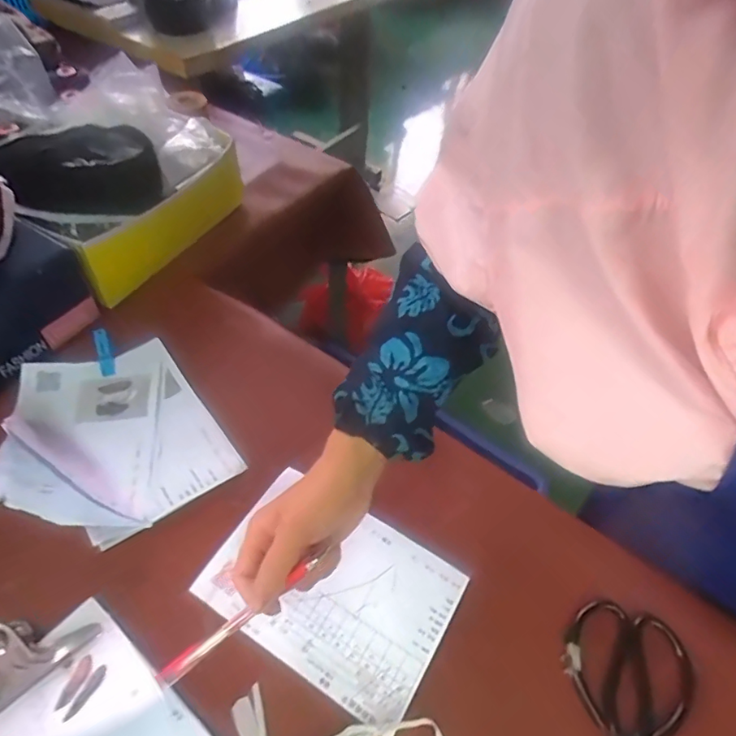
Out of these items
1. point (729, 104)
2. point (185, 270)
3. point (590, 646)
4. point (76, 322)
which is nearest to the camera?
point (729, 104)

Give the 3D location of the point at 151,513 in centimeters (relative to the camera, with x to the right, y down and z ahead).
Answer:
(-20.8, 14.0, 50.6)

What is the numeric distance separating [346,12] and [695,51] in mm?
2385

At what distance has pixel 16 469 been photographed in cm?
50.7

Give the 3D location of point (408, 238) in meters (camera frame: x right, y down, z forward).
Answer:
(0.165, -0.533, 2.167)

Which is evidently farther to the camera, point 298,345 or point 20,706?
point 298,345

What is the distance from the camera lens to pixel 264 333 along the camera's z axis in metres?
0.690

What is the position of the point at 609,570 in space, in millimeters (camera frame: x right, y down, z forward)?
(238, 200, 520)

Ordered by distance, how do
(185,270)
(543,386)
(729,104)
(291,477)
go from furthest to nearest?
(185,270) → (291,477) → (543,386) → (729,104)

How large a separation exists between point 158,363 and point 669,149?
55.5cm

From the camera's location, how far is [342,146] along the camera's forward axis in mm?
2122

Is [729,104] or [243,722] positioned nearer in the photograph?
[729,104]

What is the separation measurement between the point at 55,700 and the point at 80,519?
142mm

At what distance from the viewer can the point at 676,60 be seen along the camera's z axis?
185 mm

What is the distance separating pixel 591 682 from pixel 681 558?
148mm

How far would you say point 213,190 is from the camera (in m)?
0.781

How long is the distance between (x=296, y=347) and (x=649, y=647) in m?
0.501

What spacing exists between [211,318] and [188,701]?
1.376 ft

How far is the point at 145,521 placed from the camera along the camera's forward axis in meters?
0.502

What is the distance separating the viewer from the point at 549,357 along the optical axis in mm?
310

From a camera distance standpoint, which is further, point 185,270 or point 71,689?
point 185,270

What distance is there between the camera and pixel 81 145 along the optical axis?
719 millimetres

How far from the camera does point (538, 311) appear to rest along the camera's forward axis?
309 millimetres
